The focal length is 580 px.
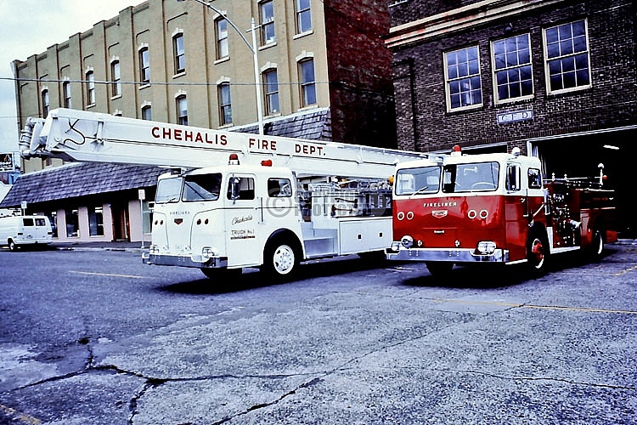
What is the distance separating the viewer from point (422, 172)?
1138 centimetres

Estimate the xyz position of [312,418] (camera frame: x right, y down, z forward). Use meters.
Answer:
(-0.05, 1.49, 4.21)

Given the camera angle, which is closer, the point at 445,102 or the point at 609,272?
the point at 609,272

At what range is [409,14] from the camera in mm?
21078

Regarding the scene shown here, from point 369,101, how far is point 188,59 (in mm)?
9331

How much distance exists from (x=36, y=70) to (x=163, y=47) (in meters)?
13.6

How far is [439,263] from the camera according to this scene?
11.7 m

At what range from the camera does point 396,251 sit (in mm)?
11258

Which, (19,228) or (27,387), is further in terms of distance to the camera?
(19,228)

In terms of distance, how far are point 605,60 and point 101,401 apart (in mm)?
17087

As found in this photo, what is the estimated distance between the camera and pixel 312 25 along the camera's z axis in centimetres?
2319

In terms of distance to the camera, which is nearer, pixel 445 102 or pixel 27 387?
pixel 27 387

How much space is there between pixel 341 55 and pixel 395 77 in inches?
117

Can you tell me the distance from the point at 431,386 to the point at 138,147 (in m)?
7.73

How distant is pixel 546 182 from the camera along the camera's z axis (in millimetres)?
12367

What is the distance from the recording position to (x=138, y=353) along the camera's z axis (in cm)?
644

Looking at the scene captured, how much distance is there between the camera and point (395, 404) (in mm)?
4438

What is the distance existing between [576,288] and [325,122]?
14.3m

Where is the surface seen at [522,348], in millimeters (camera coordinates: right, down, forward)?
(2072, 1383, 5914)

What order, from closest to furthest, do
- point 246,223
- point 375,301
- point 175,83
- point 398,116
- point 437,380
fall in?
point 437,380, point 375,301, point 246,223, point 398,116, point 175,83

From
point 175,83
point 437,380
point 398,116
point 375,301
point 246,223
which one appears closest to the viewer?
point 437,380

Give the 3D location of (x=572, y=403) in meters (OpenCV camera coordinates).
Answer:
(1.89, 1.42, 4.33)

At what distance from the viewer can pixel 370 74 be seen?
2503cm
